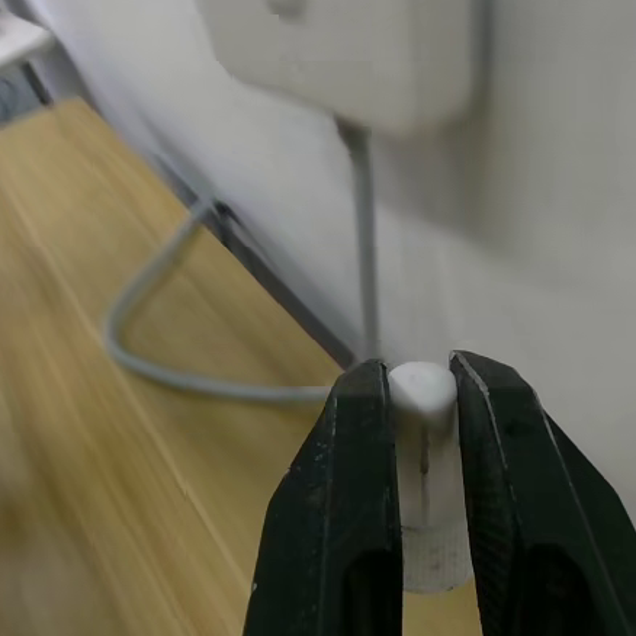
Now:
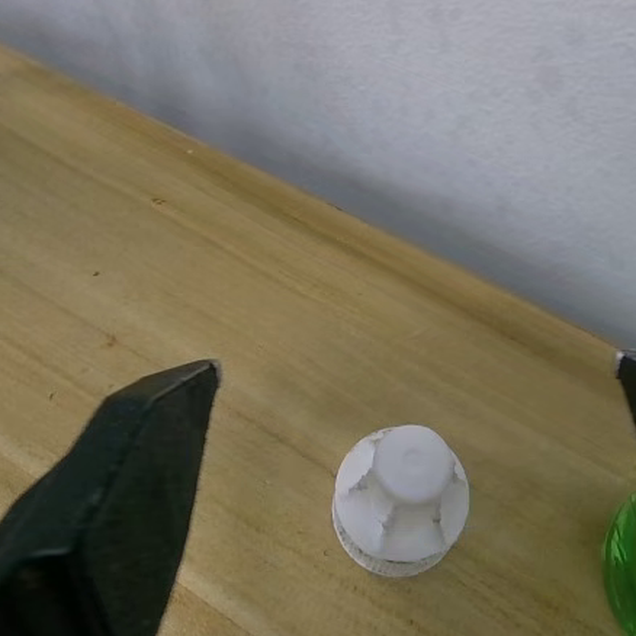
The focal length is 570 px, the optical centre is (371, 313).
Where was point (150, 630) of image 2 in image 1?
on the gripper
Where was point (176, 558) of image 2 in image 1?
on the gripper
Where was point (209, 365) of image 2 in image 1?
on the gripper
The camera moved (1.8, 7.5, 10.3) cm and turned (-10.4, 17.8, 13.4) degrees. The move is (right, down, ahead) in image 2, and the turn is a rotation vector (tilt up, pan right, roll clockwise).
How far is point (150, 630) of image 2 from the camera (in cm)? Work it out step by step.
Same point in image 1: it moves with the camera, so can't triangulate
Depth by eye ≈ 7.2 cm
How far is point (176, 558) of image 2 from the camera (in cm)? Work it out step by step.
Same point in image 1: it moves with the camera, so can't triangulate
Depth by eye ≈ 7.9 cm
